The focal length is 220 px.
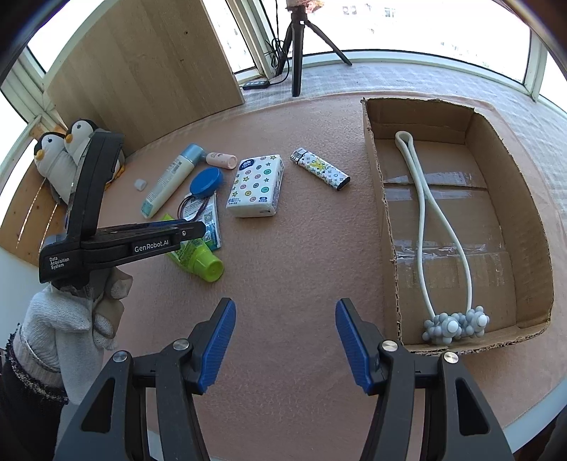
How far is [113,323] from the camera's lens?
0.464 feet

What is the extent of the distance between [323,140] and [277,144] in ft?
0.22

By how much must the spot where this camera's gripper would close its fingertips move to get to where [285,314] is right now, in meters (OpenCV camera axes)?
(0.000, 0.027, 0.070)

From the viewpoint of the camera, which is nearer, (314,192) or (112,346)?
(112,346)

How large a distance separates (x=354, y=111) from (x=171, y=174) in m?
0.31

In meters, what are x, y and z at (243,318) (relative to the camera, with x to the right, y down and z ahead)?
(-0.041, 0.072, 0.208)

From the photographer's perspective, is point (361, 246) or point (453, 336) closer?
point (453, 336)

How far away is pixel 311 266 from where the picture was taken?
0.21 m

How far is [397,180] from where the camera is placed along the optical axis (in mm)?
214

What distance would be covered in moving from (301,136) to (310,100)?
0.11m

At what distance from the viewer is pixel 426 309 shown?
0.522 feet

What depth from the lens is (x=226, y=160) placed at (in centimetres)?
28.4

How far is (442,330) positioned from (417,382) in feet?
0.26

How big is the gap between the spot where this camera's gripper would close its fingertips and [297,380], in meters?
0.09

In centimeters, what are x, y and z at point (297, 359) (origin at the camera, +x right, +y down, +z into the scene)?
(1.2, 10.1, 17.9)

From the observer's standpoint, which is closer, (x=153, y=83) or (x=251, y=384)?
(x=251, y=384)

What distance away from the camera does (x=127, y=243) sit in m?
0.12

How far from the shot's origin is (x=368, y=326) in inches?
3.46

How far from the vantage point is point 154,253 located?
0.15 metres

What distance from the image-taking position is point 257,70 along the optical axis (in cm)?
41.9

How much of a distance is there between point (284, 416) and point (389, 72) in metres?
0.61

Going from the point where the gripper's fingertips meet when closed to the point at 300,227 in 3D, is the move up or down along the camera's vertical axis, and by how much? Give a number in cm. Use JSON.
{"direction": "up", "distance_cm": 5.6}

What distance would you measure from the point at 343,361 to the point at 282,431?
92 millimetres

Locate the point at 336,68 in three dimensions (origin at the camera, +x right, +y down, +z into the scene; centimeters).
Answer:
(12.0, -40.8, 37.0)

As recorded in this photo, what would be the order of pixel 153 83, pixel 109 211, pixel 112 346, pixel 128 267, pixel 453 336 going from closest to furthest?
pixel 453 336 < pixel 112 346 < pixel 128 267 < pixel 153 83 < pixel 109 211

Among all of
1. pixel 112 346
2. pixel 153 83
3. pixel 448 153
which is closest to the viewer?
pixel 112 346

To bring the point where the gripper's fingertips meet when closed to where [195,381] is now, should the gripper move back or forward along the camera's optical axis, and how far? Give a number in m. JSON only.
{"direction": "back", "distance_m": 0.068}
